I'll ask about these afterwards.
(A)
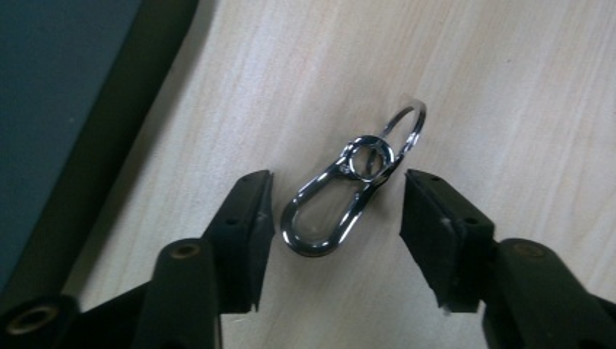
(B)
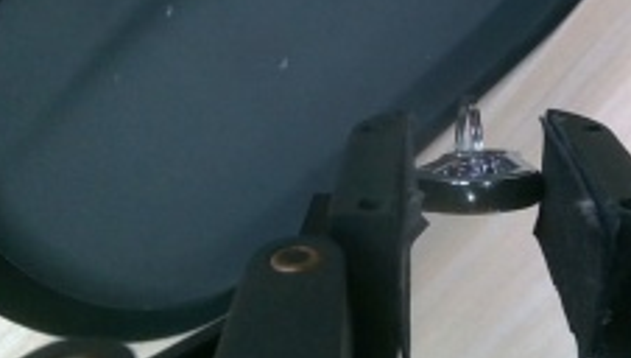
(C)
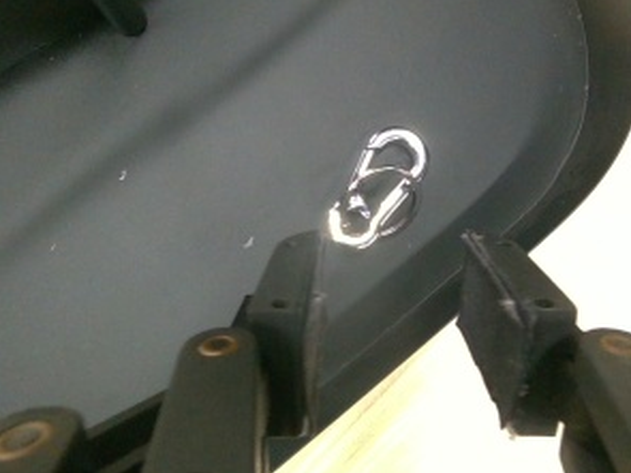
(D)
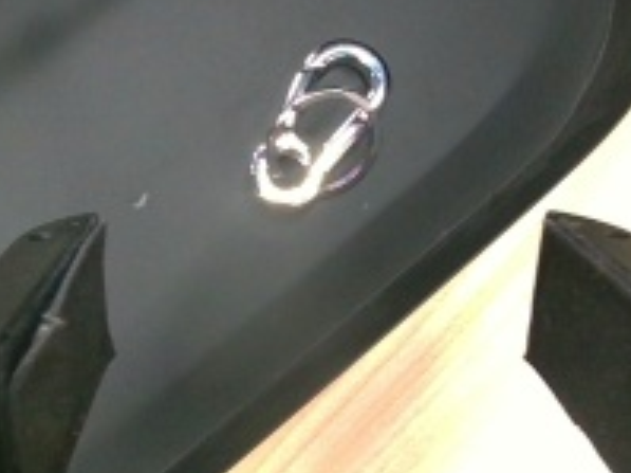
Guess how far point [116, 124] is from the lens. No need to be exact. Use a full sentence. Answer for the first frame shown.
The camera depth at point [116, 124] is 10 centimeters.
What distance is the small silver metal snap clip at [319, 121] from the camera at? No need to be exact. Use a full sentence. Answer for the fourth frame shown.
The distance from the camera to the small silver metal snap clip at [319, 121] comes out to 18 centimeters.
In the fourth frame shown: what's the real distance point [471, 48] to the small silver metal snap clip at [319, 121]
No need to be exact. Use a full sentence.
A straight line from point [471, 48] to the small silver metal snap clip at [319, 121] would be 5 centimeters long.
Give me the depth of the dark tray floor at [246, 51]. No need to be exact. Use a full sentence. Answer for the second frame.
The camera is separated from the dark tray floor at [246, 51] by 25 centimeters.
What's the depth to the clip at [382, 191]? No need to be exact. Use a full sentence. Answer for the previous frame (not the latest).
The distance between the lens and the clip at [382, 191] is 17 centimeters.
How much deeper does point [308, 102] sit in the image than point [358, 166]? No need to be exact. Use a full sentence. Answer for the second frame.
With point [358, 166] set to zero depth, point [308, 102] sits at 16 centimeters.
